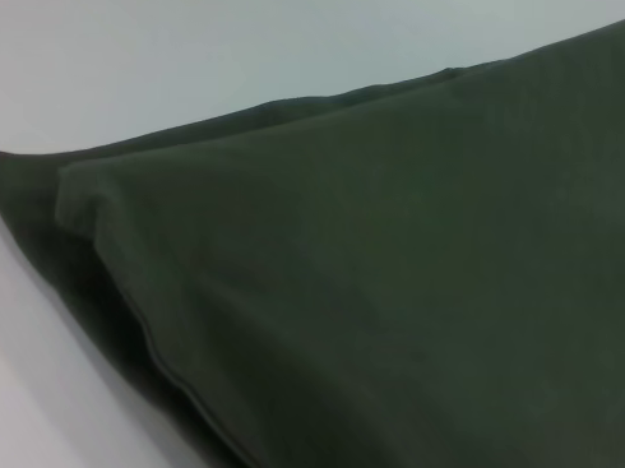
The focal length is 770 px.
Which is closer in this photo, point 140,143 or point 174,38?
point 140,143

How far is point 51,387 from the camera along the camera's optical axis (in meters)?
0.229

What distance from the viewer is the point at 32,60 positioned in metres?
0.348

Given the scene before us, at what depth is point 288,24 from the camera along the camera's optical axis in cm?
44.0

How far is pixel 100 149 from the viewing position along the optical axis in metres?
0.306

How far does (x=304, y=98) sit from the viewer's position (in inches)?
14.40

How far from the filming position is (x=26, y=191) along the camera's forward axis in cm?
27.3

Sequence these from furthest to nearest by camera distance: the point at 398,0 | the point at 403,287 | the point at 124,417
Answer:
the point at 398,0 > the point at 403,287 > the point at 124,417

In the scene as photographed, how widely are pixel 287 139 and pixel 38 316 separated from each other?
0.400 ft

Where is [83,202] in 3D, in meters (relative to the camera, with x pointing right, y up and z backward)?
(-0.075, 0.010, -0.254)

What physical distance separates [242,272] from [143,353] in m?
0.041

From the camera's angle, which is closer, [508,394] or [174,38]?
[508,394]

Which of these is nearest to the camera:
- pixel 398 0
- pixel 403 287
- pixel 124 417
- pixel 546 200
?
pixel 124 417

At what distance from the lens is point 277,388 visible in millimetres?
229

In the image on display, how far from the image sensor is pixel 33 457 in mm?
212

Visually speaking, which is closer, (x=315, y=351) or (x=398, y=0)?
(x=315, y=351)

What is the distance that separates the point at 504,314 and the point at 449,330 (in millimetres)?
27

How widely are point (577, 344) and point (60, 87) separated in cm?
23.6

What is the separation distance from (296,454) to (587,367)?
11.3 cm

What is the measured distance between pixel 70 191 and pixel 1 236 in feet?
0.108

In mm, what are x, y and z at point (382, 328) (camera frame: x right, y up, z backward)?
(23, -31, -258)

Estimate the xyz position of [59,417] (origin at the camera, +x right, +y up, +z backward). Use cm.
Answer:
(-7.2, -5.2, -22.3)

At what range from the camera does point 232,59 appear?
395mm
